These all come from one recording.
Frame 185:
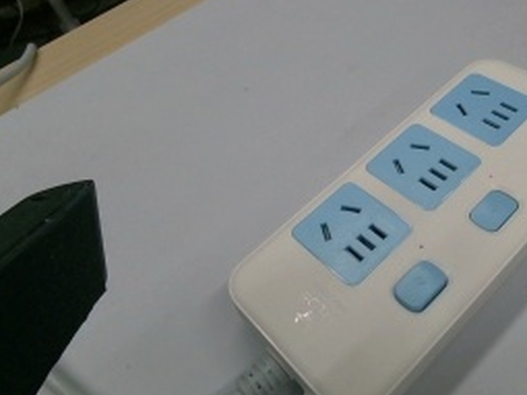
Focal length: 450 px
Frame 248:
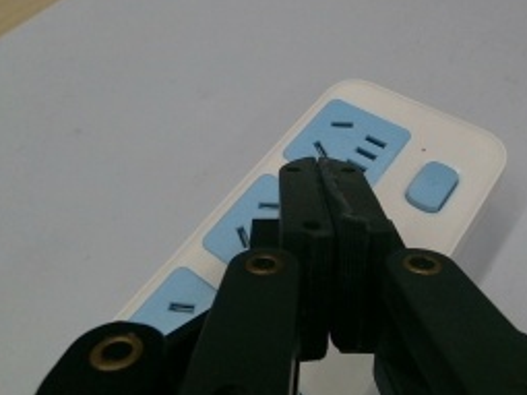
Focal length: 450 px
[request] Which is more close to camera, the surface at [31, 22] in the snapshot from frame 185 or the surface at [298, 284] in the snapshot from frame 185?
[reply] The surface at [298, 284] in the snapshot from frame 185.
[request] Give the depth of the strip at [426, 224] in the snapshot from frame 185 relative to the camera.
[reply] Approx. 16.5 cm.
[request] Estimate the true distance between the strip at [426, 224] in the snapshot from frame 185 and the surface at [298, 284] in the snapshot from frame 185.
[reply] Approx. 5.3 cm.
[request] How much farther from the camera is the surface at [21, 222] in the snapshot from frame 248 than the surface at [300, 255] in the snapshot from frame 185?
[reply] 2.8 cm.
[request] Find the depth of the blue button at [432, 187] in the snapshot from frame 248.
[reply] Approx. 14.2 cm.
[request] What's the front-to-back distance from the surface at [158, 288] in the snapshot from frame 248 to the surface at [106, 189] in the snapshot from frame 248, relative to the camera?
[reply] Approx. 6.3 cm.
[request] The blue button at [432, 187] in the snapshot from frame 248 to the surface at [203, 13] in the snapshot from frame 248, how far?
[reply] Approx. 18.1 cm.
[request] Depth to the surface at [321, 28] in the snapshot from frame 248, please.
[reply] Approx. 23.5 cm.
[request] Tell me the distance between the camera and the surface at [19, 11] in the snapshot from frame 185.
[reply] Approx. 144.8 cm.
